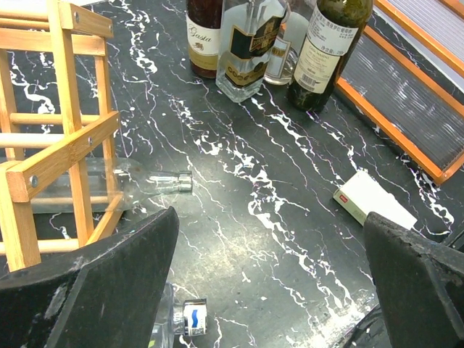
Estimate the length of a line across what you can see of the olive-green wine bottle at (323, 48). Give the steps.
True size ≈ 6.7 cm
Opposite edges: (304, 40), (346, 59)
Size in pixels = √((346 - 304)² + (59 - 40)²) = 46 px
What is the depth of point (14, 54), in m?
0.496
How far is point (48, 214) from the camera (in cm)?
39.7
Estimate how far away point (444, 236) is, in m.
0.492
